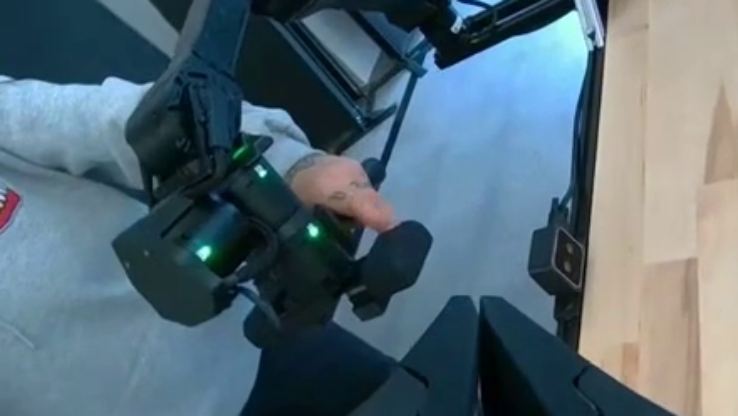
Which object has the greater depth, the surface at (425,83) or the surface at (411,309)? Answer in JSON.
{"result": "surface at (425,83)"}
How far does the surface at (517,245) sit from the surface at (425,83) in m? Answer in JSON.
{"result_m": 1.38}
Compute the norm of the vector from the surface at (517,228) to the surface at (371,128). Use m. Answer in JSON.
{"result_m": 1.41}
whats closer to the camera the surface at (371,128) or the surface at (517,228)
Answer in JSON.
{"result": "surface at (517,228)"}
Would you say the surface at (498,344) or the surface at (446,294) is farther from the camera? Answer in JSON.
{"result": "surface at (446,294)"}
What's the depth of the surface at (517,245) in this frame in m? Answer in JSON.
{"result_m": 1.69}
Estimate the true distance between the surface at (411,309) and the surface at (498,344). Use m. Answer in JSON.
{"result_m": 1.82}
